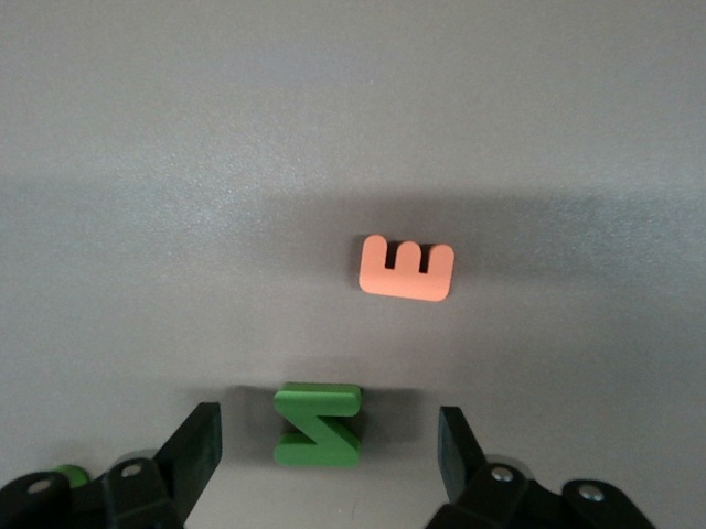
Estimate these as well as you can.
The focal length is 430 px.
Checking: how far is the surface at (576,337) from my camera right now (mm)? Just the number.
156

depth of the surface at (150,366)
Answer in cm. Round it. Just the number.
16

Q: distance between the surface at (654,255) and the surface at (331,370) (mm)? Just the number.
124

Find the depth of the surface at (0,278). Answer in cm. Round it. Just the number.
16

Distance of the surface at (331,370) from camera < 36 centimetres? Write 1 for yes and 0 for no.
1

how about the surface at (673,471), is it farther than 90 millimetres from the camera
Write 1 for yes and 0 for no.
1

